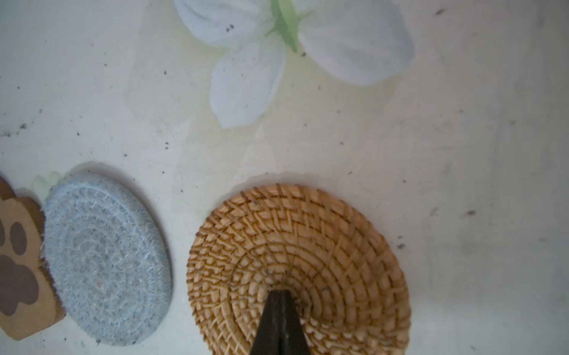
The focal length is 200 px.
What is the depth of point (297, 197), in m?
0.089
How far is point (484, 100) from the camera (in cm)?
7.0
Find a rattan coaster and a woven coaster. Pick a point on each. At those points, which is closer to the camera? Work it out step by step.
Rattan coaster: pixel (283, 237), depth ≈ 9.0 cm
Woven coaster: pixel (103, 245), depth ≈ 12.5 cm
Comparison: 9.0 < 12.5
Closer: rattan coaster
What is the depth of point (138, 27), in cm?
10.5
